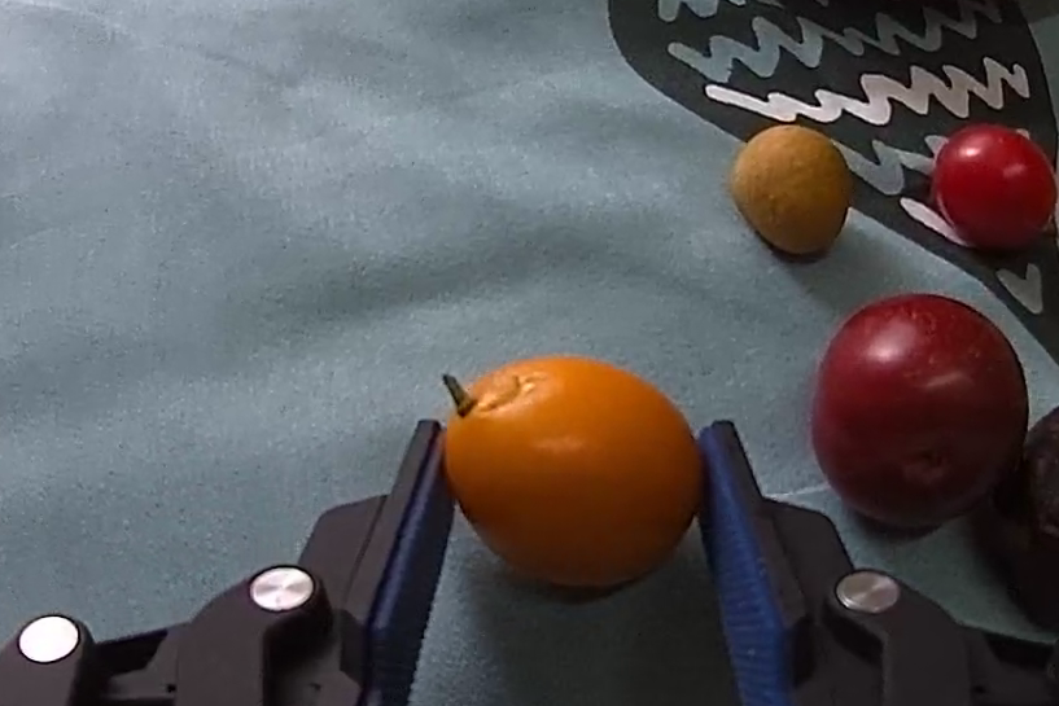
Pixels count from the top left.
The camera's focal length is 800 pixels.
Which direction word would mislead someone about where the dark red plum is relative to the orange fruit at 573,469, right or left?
Left.
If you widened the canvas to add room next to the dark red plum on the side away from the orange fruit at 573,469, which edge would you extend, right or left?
Right.
